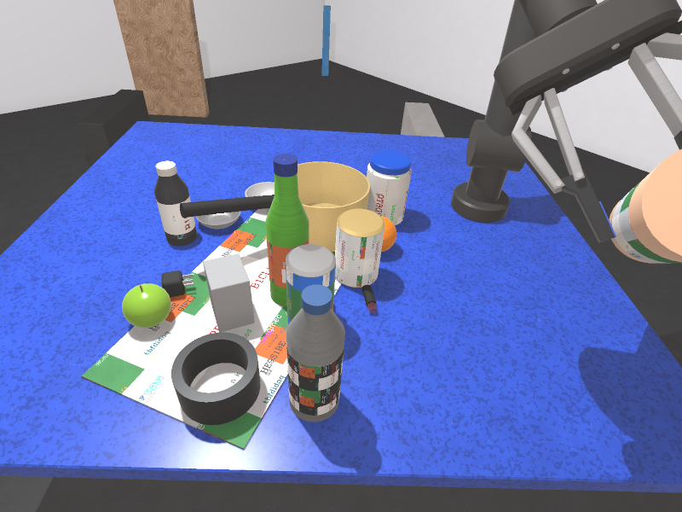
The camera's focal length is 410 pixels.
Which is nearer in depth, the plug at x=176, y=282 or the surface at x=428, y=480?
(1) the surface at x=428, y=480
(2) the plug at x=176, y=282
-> 1
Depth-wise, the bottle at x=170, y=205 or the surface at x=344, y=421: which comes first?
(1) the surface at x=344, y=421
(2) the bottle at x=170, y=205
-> 1
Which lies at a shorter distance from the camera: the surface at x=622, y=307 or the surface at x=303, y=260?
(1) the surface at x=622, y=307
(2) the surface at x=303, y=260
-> 2
